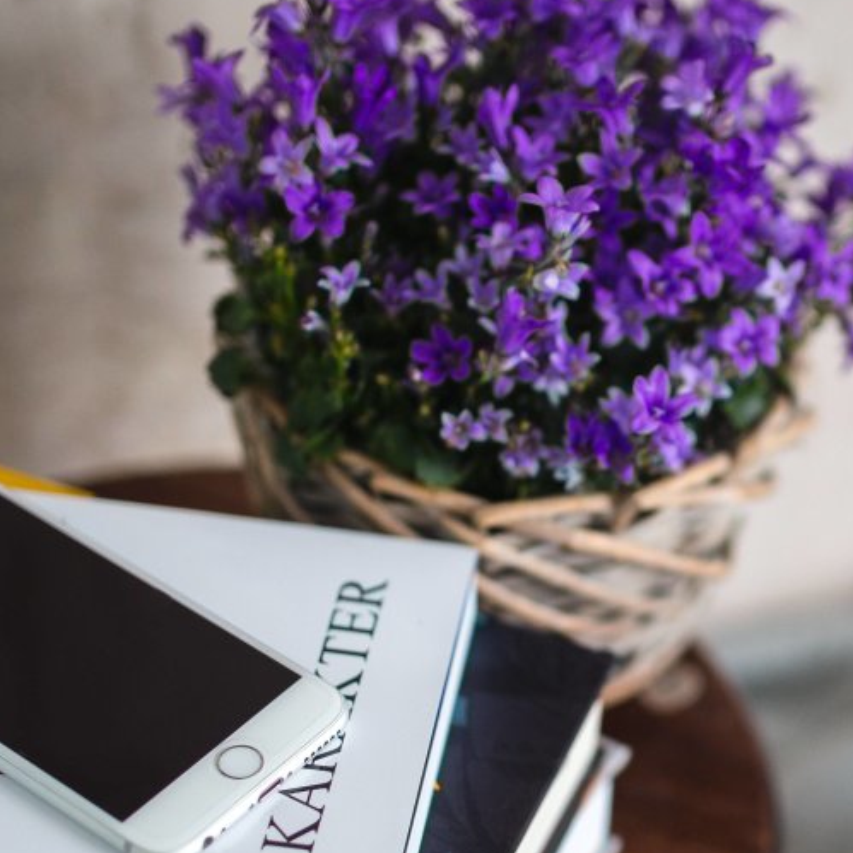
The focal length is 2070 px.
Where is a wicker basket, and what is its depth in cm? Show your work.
Pixel: (554, 537)
Edges: (250, 484), (730, 566)
Span in pixels = sqrt((730 - 250)^2 + (566 - 484)^2) = 487 px
True span: about 13.9 cm
Depth = focal length * true span / span in pixels = 2070 * 13.9 / 487 = 59.1 cm
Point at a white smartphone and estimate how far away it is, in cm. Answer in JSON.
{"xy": [57, 664], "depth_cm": 53.2}
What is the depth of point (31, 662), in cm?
53.0
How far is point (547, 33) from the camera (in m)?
0.577
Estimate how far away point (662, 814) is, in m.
0.655
